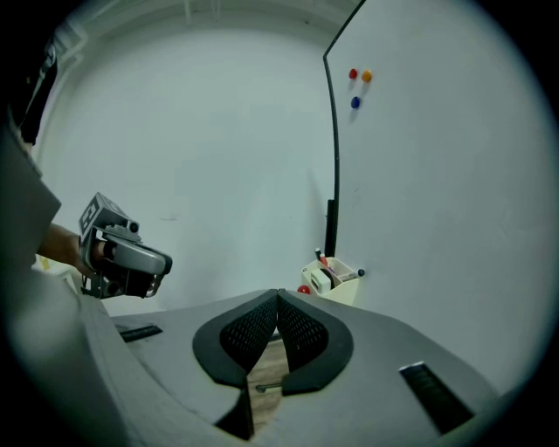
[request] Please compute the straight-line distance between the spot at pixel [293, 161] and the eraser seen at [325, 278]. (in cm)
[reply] 71.7
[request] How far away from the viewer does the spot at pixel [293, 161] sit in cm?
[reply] 77.0
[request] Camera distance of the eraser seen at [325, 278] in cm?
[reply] 24.4
